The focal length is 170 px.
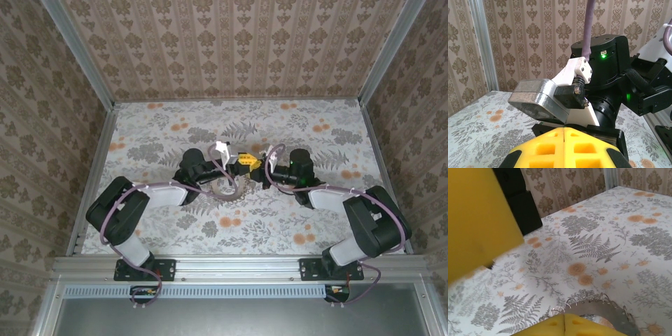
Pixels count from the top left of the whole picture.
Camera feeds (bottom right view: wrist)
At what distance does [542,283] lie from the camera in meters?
0.352

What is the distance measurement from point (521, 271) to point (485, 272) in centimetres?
11.5

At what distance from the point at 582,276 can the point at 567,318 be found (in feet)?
0.858

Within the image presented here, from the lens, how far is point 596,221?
1.672 feet

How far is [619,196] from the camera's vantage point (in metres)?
0.617

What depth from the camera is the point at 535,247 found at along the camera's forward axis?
48.5 cm

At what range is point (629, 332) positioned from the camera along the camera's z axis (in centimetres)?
22.1

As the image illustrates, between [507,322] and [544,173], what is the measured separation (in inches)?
22.73

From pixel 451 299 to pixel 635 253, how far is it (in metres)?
0.436

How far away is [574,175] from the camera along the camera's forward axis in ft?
2.357

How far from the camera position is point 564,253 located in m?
0.420

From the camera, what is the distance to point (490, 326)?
299 mm

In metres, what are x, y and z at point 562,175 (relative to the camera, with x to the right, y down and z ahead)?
(0.012, -0.316, 0.700)

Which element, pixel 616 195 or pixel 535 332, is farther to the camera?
pixel 616 195

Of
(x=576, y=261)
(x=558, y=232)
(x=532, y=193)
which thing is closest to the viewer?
(x=576, y=261)

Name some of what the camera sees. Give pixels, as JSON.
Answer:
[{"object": "keyring", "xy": [606, 309]}]

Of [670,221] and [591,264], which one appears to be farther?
[670,221]

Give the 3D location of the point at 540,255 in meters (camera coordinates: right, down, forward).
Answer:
(-0.050, 0.010, 0.444)
